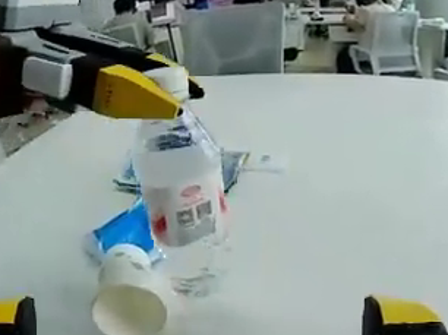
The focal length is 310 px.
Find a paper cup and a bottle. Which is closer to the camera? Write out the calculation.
Paper cup: pixel (131, 303), depth ~ 25.3 cm
Bottle: pixel (176, 157), depth ~ 19.6 cm
Comparison: 19.6 < 25.3
Closer: bottle
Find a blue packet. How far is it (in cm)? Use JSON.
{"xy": [128, 227], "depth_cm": 38.5}
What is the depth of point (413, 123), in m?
0.55
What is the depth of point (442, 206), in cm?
32.7
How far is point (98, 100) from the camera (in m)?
0.17
